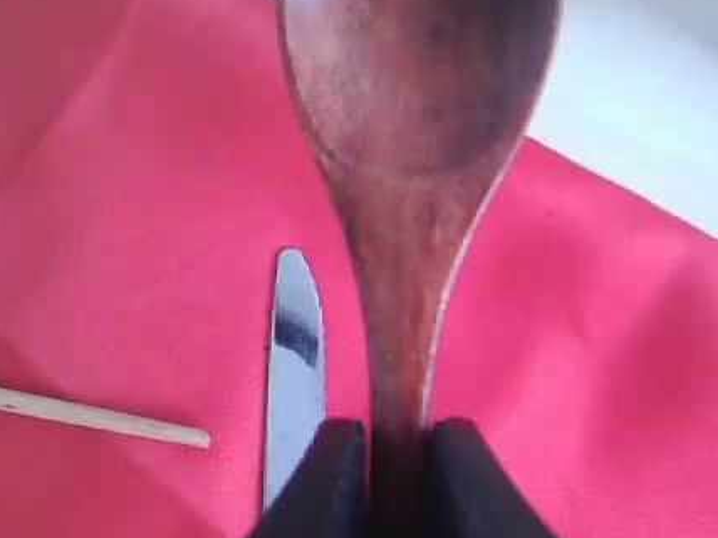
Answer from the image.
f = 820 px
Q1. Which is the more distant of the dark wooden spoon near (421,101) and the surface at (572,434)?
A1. The surface at (572,434)

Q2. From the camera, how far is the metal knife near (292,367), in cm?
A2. 24.6cm

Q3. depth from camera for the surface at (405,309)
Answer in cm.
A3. 10.0cm

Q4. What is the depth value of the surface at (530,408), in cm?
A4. 23.0cm

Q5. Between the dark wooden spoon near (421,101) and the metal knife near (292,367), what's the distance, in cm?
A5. 15.8cm

